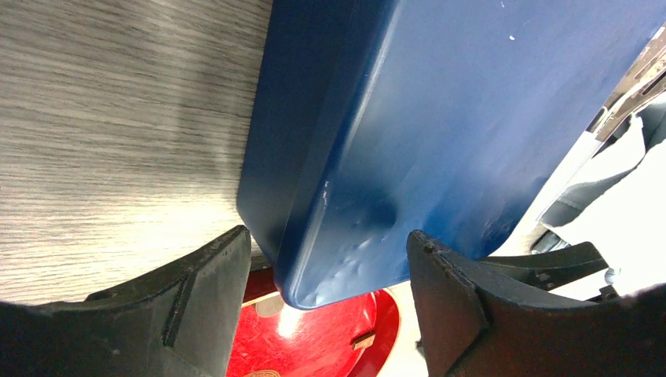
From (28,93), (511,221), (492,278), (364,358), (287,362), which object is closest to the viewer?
(492,278)

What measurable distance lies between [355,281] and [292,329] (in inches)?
5.36

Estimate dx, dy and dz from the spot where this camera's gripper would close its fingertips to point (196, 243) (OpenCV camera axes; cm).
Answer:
(-6.8, 1.0, 2.5)

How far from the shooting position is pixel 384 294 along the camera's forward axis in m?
0.298

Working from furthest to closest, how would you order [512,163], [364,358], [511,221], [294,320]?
[364,358], [294,320], [511,221], [512,163]

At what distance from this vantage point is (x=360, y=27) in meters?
0.095

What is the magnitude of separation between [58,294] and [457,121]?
0.183 metres

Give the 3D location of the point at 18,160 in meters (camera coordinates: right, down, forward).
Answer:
(-0.107, -0.010, 0.115)

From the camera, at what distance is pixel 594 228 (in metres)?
0.451

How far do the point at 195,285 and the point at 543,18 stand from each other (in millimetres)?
147

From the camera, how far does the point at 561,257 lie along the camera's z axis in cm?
24.1

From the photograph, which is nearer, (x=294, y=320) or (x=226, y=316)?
(x=226, y=316)

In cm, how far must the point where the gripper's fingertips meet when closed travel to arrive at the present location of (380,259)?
2.7

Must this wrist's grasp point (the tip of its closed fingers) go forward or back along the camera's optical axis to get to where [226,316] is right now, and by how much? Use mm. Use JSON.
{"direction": "back", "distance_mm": 35}

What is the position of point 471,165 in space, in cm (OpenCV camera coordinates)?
(6.2, -1.1, 15.0)

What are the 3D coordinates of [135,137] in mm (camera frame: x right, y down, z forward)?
(-77, -21, 131)

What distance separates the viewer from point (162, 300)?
0.072 metres

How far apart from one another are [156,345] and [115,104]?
0.302ft

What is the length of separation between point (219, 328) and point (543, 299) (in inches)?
3.57

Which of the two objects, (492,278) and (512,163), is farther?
(512,163)

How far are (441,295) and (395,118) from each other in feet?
0.183

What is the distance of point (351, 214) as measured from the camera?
0.123 meters

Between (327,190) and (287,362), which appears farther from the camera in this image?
(287,362)

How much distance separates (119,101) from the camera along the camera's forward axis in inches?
4.81

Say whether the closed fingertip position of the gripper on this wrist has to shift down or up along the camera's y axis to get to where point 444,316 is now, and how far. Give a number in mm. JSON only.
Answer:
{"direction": "down", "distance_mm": 18}

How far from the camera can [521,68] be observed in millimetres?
131

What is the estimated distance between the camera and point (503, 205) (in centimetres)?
20.0
